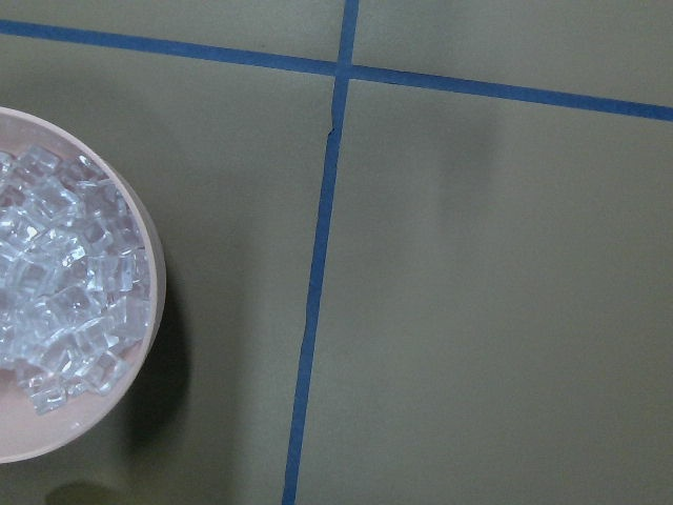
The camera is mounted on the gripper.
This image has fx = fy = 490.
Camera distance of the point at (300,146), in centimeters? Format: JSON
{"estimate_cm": 36.2}
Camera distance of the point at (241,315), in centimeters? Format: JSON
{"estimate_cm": 36.9}
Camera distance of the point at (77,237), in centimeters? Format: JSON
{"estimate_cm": 30.9}
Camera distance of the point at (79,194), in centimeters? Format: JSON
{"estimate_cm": 30.8}
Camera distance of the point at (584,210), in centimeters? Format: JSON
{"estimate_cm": 36.8}
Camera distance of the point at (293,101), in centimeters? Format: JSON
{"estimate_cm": 36.0}
